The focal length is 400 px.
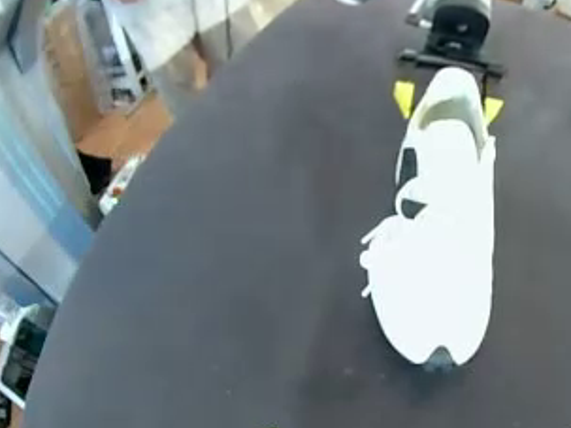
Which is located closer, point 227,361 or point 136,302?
point 227,361

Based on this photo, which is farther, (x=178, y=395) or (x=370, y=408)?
(x=178, y=395)

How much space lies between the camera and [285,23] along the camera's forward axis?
71.6 centimetres

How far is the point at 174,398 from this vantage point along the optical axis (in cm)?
32.7

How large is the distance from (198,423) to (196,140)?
0.353m

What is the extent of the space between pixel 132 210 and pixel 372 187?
292 mm

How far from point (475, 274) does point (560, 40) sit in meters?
0.677

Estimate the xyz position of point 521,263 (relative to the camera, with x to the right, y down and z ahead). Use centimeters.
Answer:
(23.3, 4.4, 34.3)

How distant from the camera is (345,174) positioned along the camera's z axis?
0.447 metres

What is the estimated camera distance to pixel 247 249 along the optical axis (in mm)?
407

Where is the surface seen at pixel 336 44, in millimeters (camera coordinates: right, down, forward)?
(65, -291, 638)

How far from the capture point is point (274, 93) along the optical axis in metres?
0.568

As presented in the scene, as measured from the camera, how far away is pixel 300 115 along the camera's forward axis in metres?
0.525

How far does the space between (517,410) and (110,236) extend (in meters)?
0.477

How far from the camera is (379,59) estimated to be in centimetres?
59.2

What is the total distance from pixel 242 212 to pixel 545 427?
37.1 centimetres

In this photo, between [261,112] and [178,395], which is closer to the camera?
[178,395]

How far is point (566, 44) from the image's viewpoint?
618 millimetres

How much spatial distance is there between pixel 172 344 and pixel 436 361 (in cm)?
24.4

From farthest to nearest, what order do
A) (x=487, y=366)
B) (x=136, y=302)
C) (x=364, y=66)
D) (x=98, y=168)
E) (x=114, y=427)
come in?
(x=98, y=168) > (x=364, y=66) > (x=136, y=302) > (x=114, y=427) > (x=487, y=366)

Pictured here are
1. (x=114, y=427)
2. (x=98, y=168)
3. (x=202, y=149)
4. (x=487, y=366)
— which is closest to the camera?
(x=487, y=366)

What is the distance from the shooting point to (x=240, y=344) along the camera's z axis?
34.7cm

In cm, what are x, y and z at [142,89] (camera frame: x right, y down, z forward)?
(-83.2, -69.5, 203.8)
